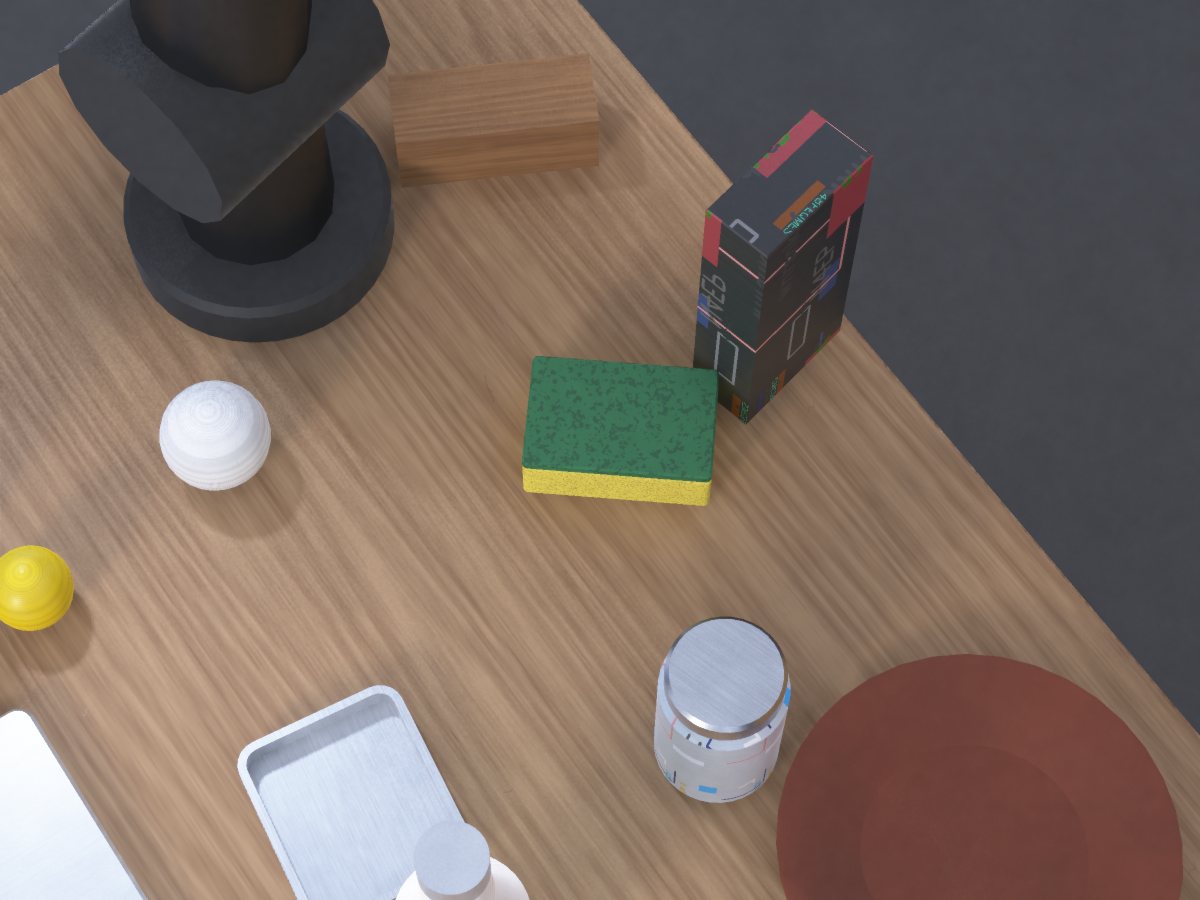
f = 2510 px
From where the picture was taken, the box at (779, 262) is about one hundred nineteen centimetres away.
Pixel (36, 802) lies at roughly one hundred twenty-two centimetres from the camera.
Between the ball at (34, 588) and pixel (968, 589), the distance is forty-seven centimetres.
